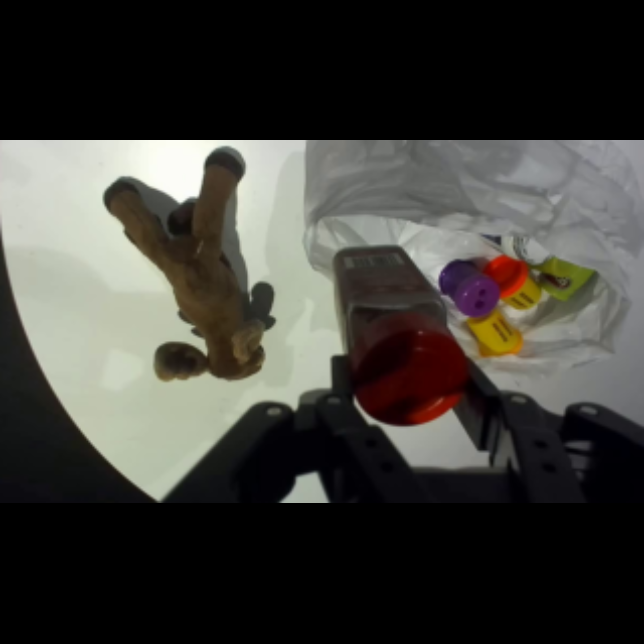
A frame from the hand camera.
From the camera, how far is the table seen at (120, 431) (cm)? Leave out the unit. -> 49.5
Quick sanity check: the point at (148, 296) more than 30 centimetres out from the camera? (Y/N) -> Y
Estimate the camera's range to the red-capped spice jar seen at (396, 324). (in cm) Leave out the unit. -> 14.3
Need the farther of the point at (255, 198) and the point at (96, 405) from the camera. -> point at (96, 405)
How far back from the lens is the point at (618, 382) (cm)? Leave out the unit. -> 59.8
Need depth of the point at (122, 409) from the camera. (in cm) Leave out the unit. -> 47.9
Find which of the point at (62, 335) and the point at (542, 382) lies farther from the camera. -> point at (542, 382)
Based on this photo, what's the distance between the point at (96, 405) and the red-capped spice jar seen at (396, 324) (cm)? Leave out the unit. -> 45.2
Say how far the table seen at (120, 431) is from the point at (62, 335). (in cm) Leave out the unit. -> 14.5
